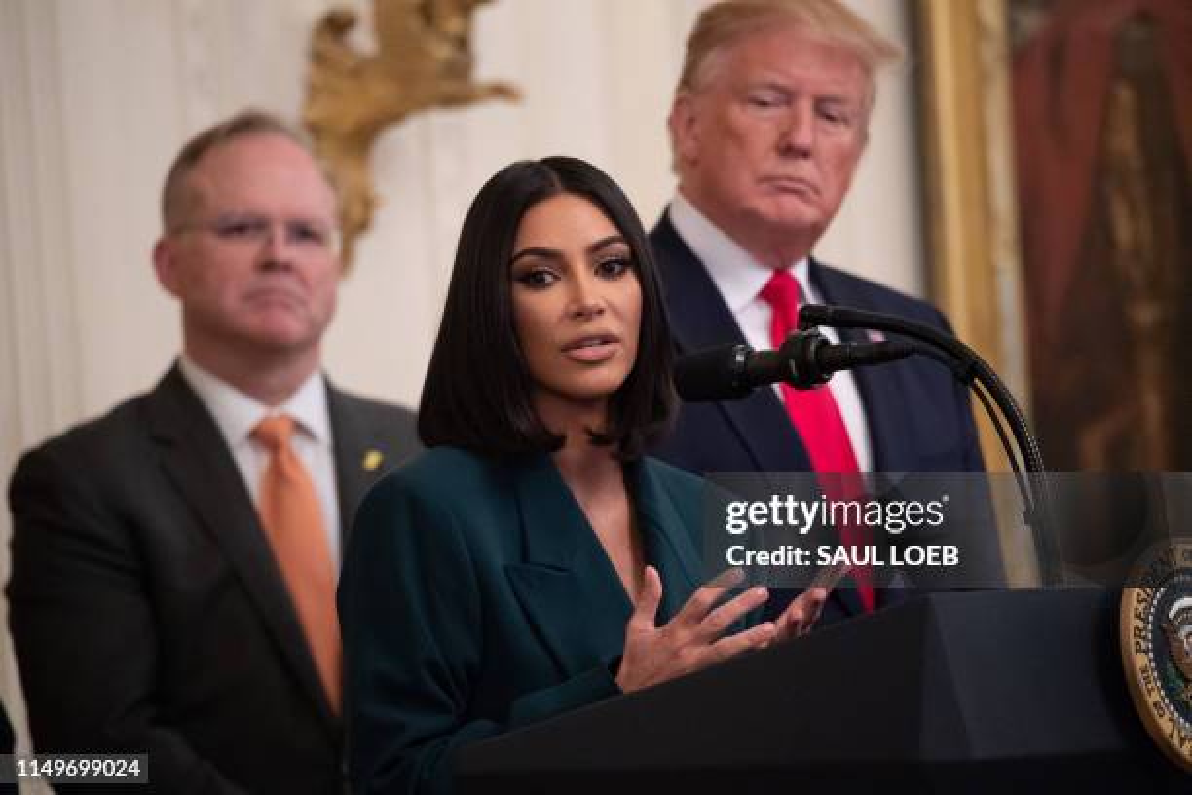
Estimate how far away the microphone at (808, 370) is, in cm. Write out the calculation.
Opposite edges: (675, 387), (912, 343)
Physical size across the line of sight ≈ 29.7 cm
Size in the image = √((912 - 675)² + (387 - 343)²) = 241 px
Focal length ≈ 4190 px
Depth = focal length · physical size / size in the image = 4190 · 29.7 / 241 = 516.4 cm
